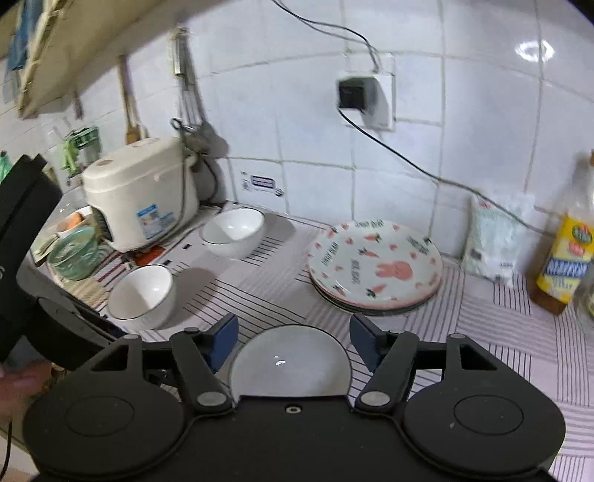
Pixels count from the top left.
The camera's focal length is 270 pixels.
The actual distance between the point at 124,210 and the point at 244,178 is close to 28.0 centimetres.
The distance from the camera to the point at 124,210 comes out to 48.4 centimetres.
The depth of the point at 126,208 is 48.2 centimetres.
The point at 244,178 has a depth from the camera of 62.3 centimetres.
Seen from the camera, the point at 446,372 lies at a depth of 6.4 centimetres.
